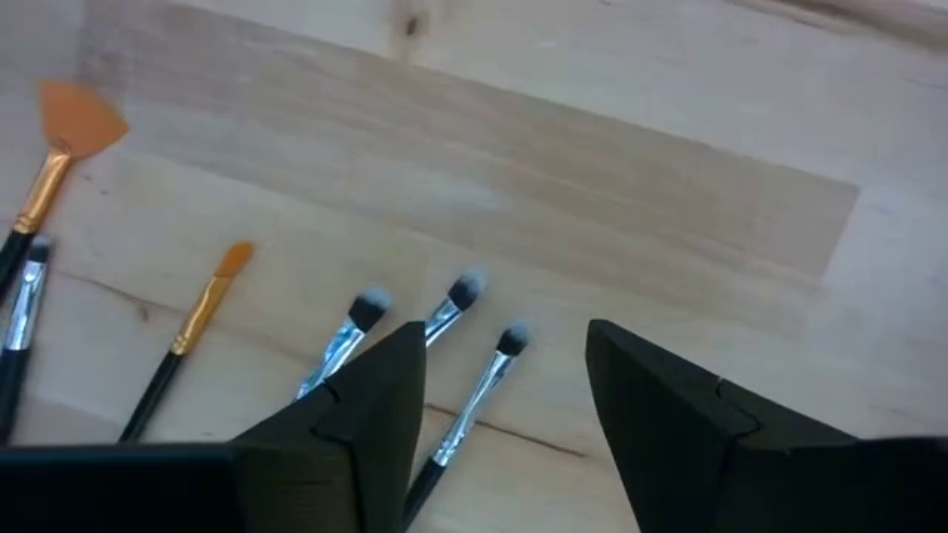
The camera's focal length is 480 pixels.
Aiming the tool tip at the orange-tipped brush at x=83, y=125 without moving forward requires 0.126 m to the left and 0.044 m up.
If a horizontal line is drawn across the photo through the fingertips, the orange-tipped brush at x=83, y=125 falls above it.
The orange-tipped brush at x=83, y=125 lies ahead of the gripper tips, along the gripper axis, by 0.050 m.
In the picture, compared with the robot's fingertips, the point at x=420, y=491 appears lower.
